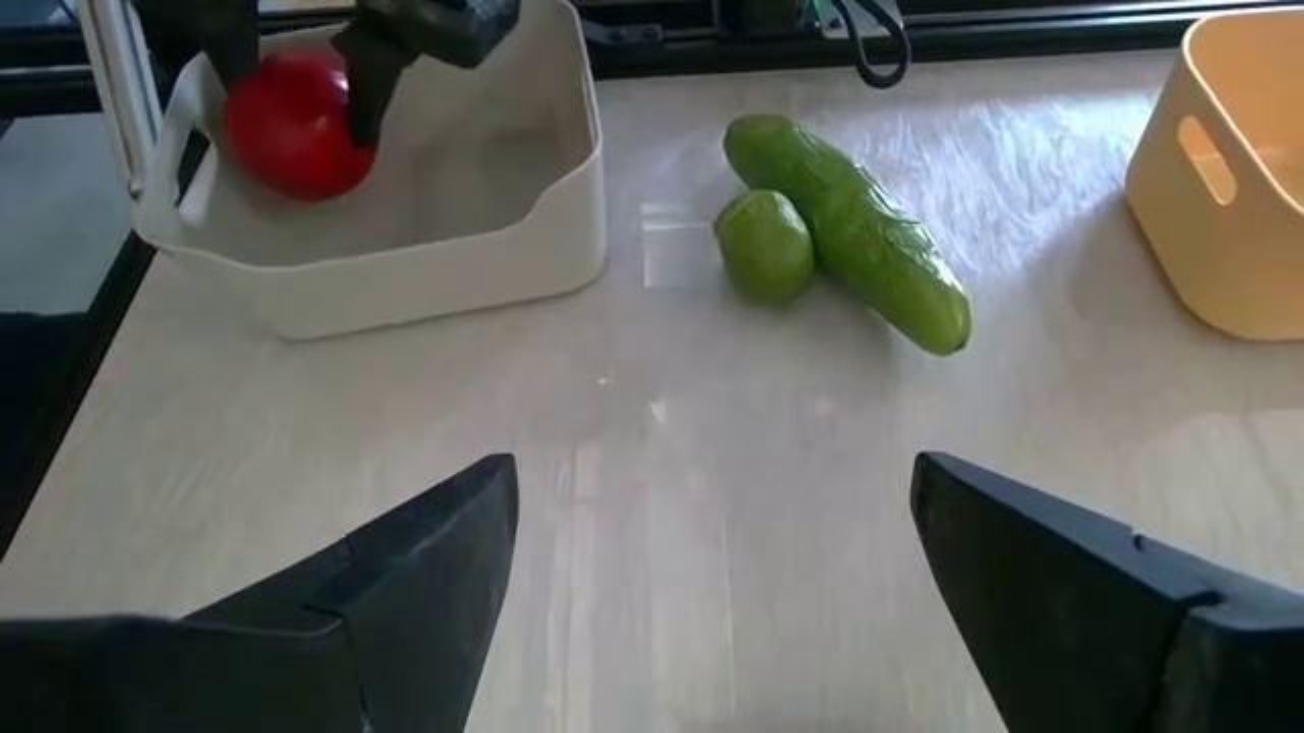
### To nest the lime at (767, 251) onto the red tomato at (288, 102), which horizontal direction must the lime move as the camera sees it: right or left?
left

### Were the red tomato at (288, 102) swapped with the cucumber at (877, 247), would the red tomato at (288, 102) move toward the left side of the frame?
no

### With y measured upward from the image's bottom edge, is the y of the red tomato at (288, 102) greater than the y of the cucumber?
yes

